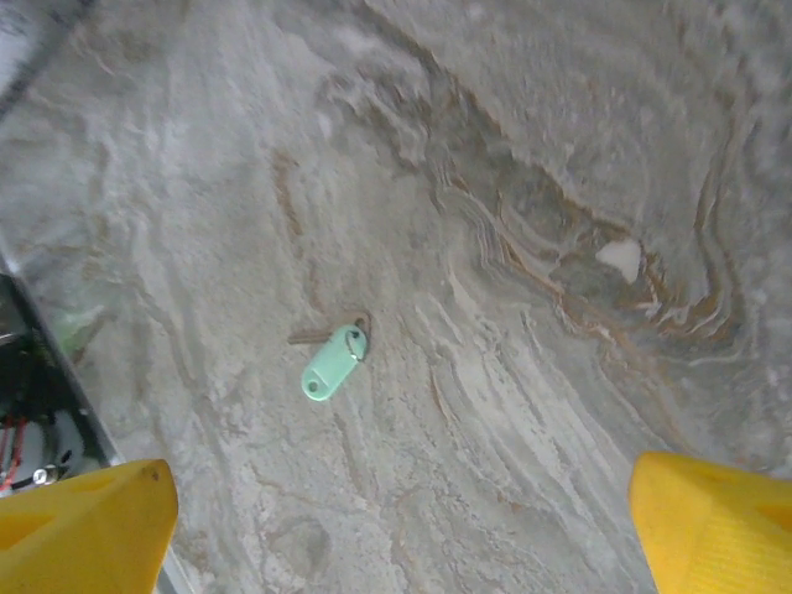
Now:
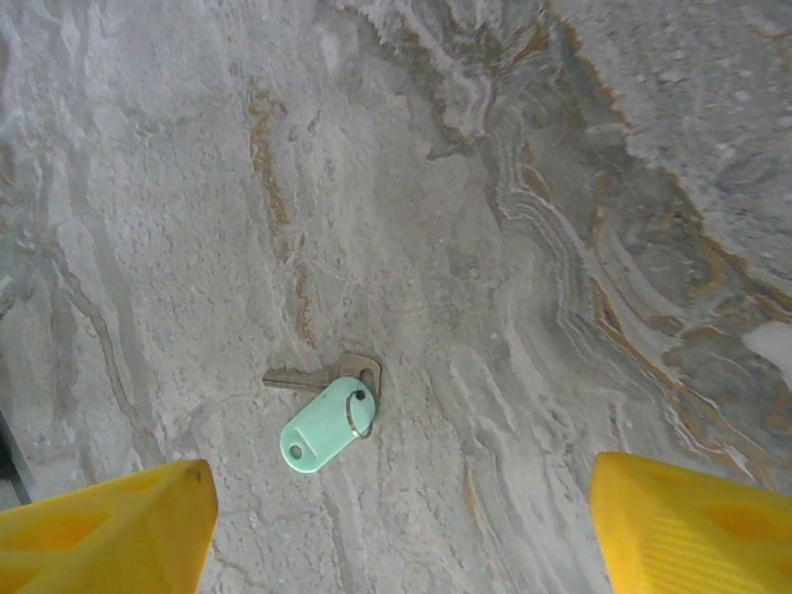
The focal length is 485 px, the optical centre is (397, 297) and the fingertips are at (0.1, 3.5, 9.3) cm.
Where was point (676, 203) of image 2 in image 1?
[545, 182]
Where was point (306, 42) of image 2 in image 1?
[309, 122]
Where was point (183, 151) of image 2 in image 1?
[229, 200]
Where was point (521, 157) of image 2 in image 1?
[449, 169]
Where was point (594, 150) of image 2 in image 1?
[493, 159]
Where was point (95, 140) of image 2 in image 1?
[167, 202]
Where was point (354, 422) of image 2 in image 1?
[353, 350]
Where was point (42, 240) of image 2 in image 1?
[127, 275]
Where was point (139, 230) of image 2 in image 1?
[198, 256]
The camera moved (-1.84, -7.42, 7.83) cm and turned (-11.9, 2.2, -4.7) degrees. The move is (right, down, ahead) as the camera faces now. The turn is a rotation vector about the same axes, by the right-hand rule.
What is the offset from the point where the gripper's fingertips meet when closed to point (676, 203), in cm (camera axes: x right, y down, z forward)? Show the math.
Same point in image 1: (545, 182)
Lens distortion: small
With the camera's turn undone = (545, 182) rotated by (11.9, -2.2, 4.7) degrees = (548, 84)
Disparity in x = 548 - 676 = -128 px
Pixels from centre = 548 - 397 = 151 px
Depth = (focal length * move right - pixels from centre * move ahead) / disparity = (485 * (-1.84) - 151 * 7.83) / (-128) = (-892.4 - 1182.33) / (-128) = -2074.73 / (-128) = 16.2 cm
Right of the camera = (x - centre x) * depth / focal length = (676 - 397) * 16.2 / 485 = 9.3 cm
Down from the camera = (y - centre y) * depth / focal length = (203 - 297) * 16.2 / 485 = -3.1 cm
From the fingertips = (right, down, depth) - fingertips = (9.3, -3.1, 16.2) - (0.1, 3.5, 9.3) = (9.2, -6.6, 6.9) cm
If I closed now, would that point be between the fingertips? no
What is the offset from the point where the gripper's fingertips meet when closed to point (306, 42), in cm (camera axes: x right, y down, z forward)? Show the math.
Same point in image 1: (309, 122)
Lens distortion: small
With the camera's turn undone = (309, 122) rotated by (11.9, -2.2, 4.7) degrees = (300, -14)
Disparity in y = -14 - 42 = -56 px
Pixels from centre = -14 - 297 = -311 px
Depth = (focal length * move down - pixels from centre * move ahead) / disparity = (485 * (-7.42) - (-311) * 7.83) / (-56) = (-3598.7 - (-2435.13)) / (-56) = -1163.57 / (-56) = 20.8 cm
Right of the camera = (x - centre x) * depth / focal length = (306 - 397) * 20.8 / 485 = -3.9 cm
Down from the camera = (y - centre y) * depth / focal length = (42 - 297) * 20.8 / 485 = -10.9 cm
From the fingertips = (right, down, depth) - fingertips = (-3.9, -10.9, 20.8) - (0.1, 3.5, 9.3) = (-4.0, -14.4, 11.5) cm
If I closed now, would that point be between the fingertips? no
